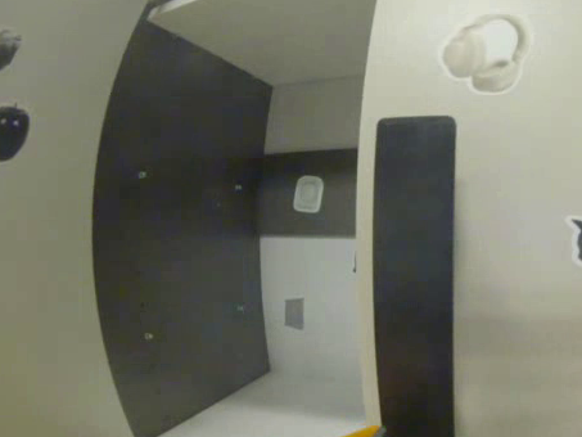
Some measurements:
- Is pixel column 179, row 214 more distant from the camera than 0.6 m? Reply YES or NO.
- NO
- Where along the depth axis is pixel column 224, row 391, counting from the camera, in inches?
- 18.8 in
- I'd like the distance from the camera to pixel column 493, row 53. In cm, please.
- 15.7 cm
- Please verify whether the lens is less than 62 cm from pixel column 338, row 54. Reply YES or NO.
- YES
